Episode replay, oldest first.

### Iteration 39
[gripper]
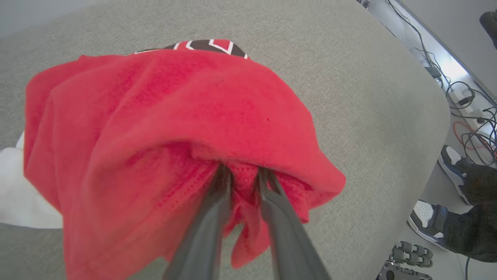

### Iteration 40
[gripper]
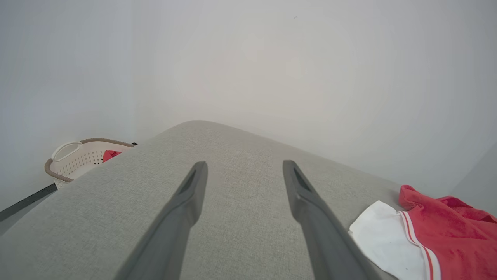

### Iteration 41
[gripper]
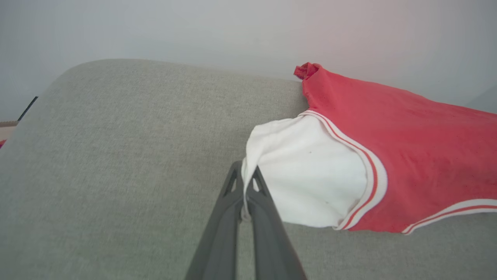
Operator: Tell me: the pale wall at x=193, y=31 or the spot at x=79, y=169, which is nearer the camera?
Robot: spot at x=79, y=169
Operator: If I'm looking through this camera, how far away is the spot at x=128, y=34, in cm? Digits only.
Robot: 42.9
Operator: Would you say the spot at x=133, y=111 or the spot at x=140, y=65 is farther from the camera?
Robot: spot at x=140, y=65
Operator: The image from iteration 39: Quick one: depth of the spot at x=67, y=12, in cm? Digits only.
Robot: 22.4
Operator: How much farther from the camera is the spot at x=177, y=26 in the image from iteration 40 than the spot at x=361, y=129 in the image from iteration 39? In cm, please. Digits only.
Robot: 40.9
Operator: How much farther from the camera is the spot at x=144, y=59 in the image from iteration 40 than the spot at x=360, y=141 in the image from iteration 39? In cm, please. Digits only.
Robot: 50.1
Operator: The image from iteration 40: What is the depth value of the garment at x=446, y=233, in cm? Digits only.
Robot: 29.6
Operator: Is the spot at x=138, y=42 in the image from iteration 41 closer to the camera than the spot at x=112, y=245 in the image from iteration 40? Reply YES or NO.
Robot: NO
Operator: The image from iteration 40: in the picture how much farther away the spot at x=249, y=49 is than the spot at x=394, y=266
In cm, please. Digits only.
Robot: 39.5
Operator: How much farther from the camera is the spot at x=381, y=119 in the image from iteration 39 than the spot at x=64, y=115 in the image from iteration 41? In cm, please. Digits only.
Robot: 4.2
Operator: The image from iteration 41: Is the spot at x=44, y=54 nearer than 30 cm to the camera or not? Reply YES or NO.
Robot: NO
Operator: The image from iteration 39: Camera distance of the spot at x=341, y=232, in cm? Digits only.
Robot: 20.0
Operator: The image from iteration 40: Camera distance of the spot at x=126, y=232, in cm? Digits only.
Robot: 23.1
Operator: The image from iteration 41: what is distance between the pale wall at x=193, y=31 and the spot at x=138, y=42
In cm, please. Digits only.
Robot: 14.8
